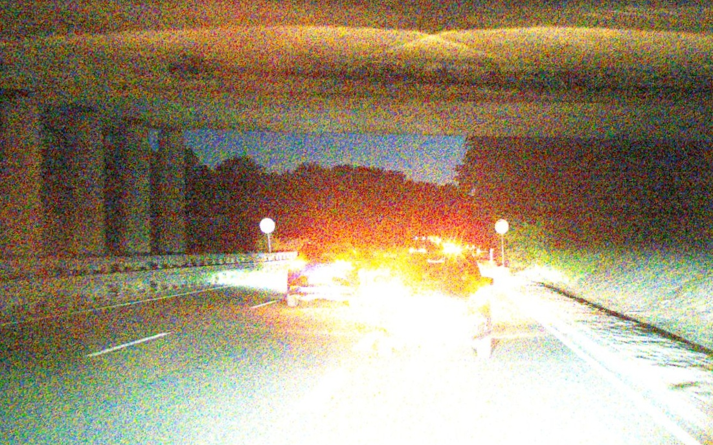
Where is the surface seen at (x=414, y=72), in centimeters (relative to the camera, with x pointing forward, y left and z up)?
(2817, -157, 385)

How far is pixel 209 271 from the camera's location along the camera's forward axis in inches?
1593

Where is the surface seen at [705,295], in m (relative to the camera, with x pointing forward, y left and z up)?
(26.01, -8.91, -1.79)

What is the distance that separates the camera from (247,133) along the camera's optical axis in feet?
145

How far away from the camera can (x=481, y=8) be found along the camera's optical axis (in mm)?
17953

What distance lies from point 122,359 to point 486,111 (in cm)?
1947

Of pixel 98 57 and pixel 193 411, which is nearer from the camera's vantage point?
pixel 193 411

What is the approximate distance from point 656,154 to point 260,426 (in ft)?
166

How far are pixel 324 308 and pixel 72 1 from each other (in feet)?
37.8

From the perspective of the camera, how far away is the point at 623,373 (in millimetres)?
13049

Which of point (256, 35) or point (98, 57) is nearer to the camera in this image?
point (256, 35)

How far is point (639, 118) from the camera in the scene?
3455 centimetres

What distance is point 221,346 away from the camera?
16.9m

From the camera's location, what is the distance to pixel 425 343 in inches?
534

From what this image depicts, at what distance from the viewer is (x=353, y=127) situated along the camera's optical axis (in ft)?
131

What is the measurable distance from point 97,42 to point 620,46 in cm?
1114

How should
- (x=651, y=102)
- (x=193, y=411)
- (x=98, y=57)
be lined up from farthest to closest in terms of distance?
(x=651, y=102) → (x=98, y=57) → (x=193, y=411)

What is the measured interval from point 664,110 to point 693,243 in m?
8.04

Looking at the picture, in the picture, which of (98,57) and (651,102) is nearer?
(98,57)

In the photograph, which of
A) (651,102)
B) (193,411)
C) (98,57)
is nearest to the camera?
(193,411)

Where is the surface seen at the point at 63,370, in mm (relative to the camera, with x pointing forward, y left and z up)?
(13487, 3642, -1767)

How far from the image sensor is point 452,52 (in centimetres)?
2345

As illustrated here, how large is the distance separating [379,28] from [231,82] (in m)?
7.54
